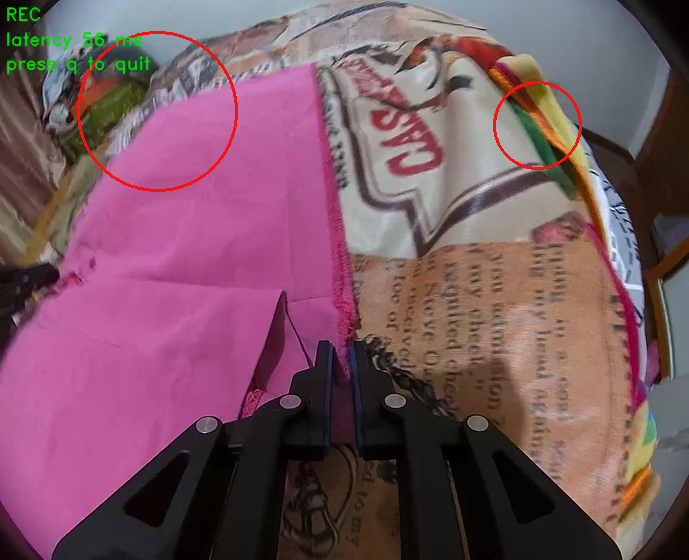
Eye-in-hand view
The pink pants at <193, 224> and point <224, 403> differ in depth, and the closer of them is point <224, 403>.
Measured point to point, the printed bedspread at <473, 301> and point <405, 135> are 12.1 cm apart.
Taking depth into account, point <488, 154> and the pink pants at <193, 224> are 15.7 cm apart.
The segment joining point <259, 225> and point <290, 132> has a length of 6.6 cm.
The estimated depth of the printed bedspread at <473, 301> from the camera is 10.8 cm.
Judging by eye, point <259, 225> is 12.8 cm from the camera.
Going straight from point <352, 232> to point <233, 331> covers 8.1 cm.
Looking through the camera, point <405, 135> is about 15.8 cm away.
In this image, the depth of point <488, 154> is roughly 10.5 cm.
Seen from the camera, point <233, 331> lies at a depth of 11.0 cm.
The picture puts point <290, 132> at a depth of 14.2 cm.
